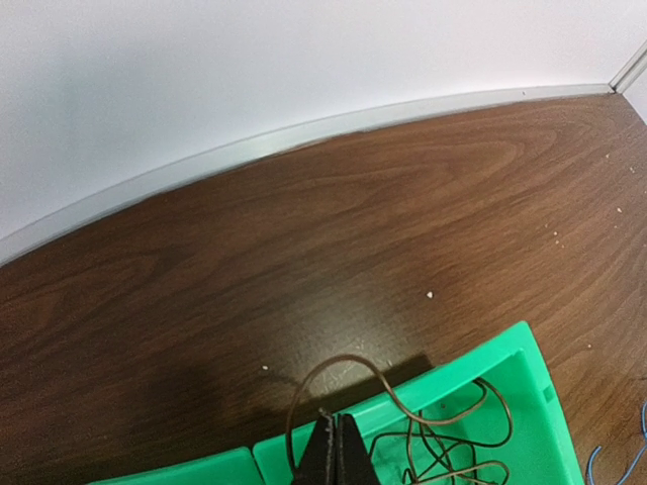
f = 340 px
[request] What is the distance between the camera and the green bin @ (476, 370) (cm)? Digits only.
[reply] 11.7
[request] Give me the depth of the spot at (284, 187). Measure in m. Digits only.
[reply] 0.226
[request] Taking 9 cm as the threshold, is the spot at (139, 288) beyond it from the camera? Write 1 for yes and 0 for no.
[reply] 1
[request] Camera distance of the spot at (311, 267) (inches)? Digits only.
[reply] 8.2
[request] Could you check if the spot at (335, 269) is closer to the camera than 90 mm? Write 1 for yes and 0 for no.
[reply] 0
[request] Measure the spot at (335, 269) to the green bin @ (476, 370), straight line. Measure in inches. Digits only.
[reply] 4.4
